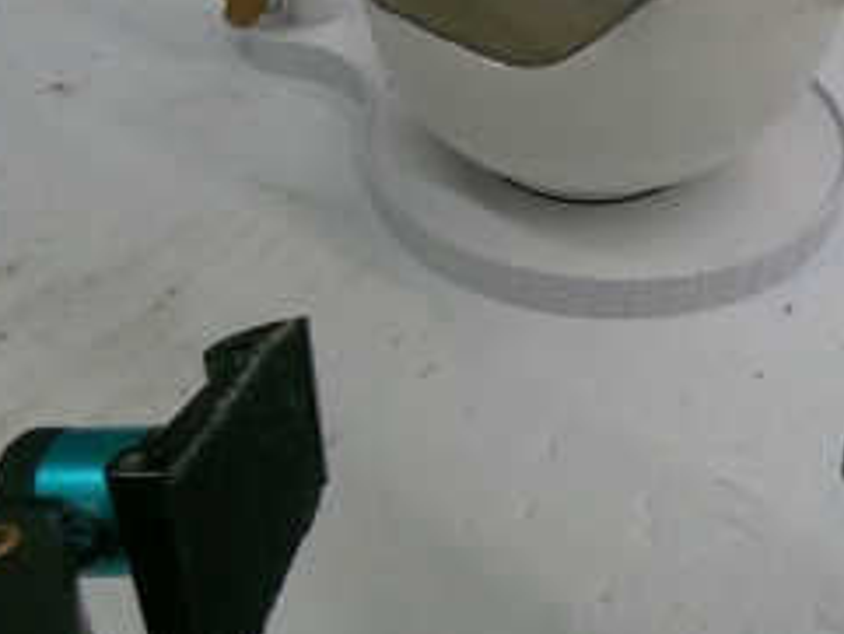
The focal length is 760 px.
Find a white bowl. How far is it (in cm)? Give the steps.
Position in the image: (604, 120)
Edge pixels: (404, 92), (803, 92)
Size in pixels = 803 - 404 = 399 px
Real size ≈ 10.6 cm
Depth = focal length * real size / size in pixels = 760 * 10.6 / 399 = 20.2 cm
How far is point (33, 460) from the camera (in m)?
0.081
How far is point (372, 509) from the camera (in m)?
0.183
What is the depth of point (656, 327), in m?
0.221
